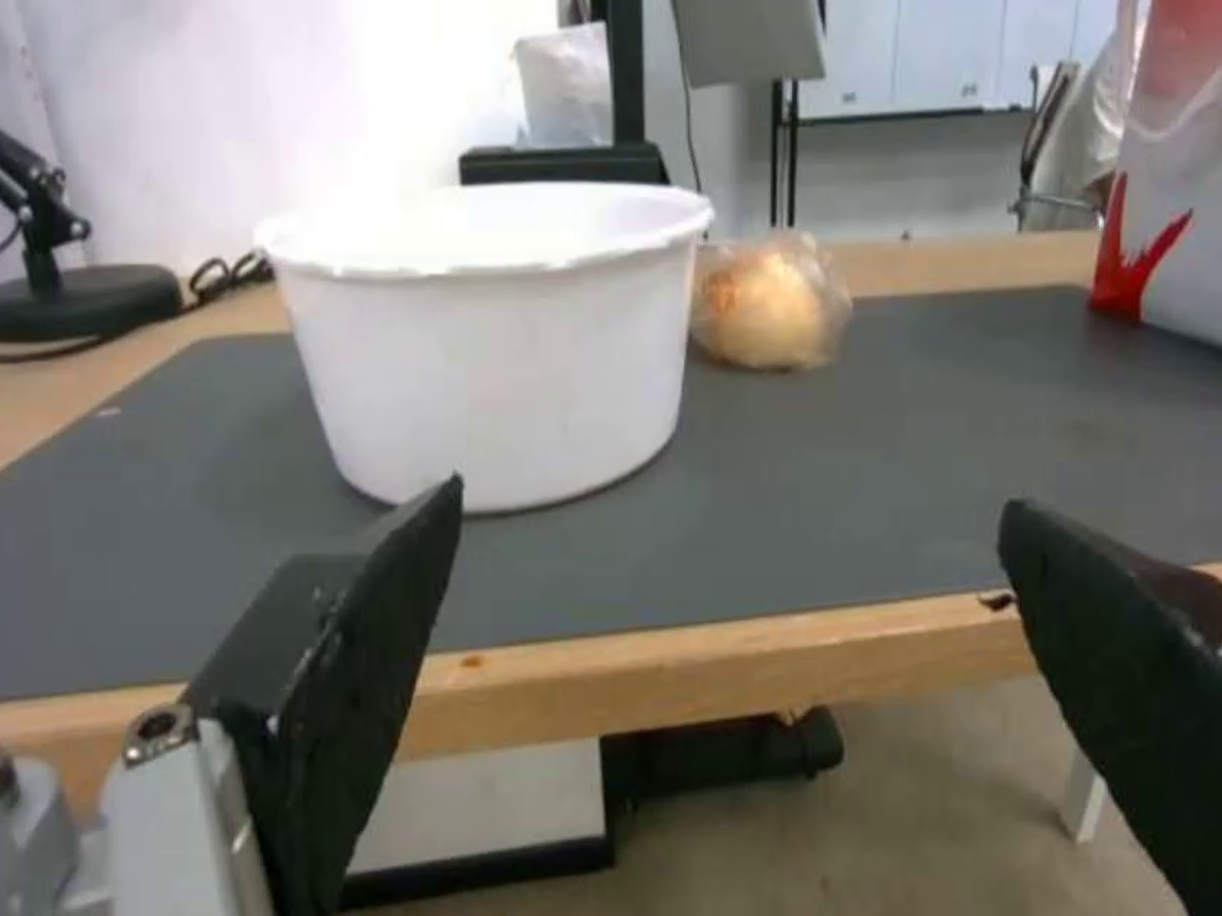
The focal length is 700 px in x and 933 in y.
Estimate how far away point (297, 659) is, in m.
0.08
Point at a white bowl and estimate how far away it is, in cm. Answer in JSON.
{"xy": [489, 333], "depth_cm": 28.9}
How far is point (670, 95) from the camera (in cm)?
274.9
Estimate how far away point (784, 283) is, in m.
0.47
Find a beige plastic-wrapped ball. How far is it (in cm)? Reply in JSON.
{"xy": [769, 307], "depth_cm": 46.3}
